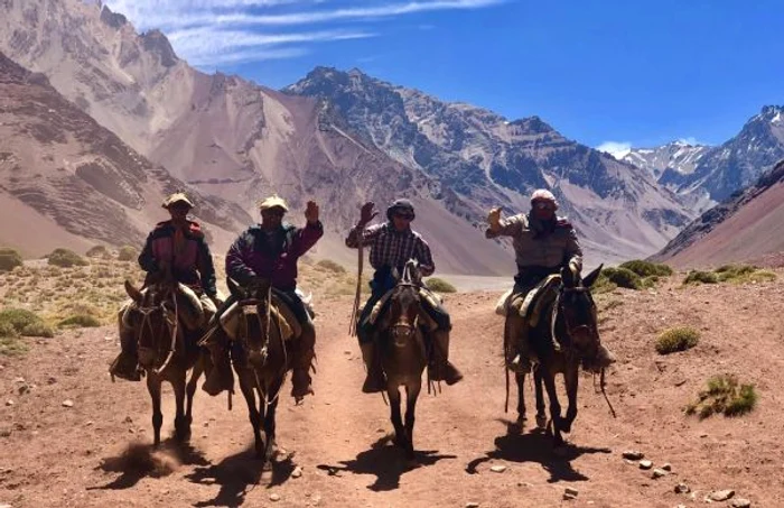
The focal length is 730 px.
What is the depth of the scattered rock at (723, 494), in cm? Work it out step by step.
Endpoints: (708, 497), (734, 492)
Physical span ≈ 30.5 cm
Span in the image = √((734 − 708)² + (497 − 492)²) = 26 px
Depth = focal length × physical span / span in the image = 730 × 30.5 / 26 = 856.3 cm
